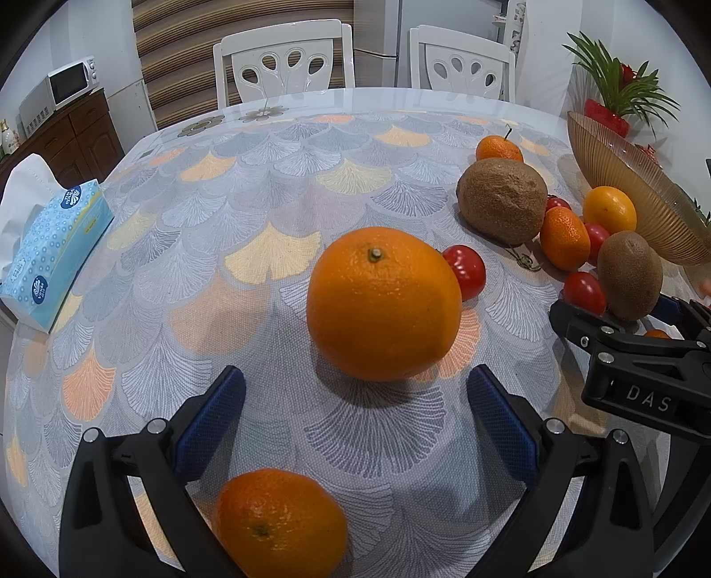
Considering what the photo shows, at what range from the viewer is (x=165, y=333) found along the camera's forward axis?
117 millimetres

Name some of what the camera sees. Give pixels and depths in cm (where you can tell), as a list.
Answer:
- blue tissue box (53, 254)
- mandarin (280, 523): 5.4 cm

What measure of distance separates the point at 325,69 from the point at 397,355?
0.75 m

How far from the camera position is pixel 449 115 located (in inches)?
11.38

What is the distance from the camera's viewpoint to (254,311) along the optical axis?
0.416 feet

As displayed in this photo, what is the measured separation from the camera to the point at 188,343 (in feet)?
0.38

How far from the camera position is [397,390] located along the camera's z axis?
0.11 metres

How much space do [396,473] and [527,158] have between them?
0.32 m

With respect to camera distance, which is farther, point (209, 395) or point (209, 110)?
point (209, 110)

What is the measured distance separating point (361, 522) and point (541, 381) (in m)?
0.10

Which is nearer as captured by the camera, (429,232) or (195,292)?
(195,292)

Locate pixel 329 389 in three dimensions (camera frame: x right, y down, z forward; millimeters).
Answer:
(-11, 39, 106)

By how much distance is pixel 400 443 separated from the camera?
0.09 m

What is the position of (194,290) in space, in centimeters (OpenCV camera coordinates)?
(-8.9, -0.1, 13.3)

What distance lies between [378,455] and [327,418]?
25mm

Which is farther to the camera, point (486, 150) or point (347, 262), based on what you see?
point (486, 150)

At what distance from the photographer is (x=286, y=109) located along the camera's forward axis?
348 millimetres

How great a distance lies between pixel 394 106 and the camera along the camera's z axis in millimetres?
347
